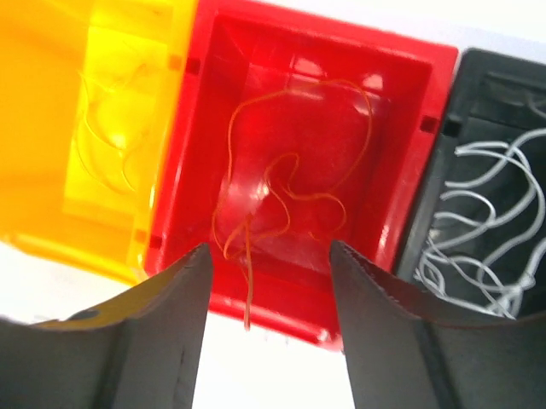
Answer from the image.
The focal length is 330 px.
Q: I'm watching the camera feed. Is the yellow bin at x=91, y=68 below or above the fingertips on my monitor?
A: The yellow bin at x=91, y=68 appears above the fingertips in the picture.
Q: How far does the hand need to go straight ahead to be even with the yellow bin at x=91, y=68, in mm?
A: 149 mm more.
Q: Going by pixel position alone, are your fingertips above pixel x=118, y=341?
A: Yep.
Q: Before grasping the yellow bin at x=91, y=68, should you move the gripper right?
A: nope
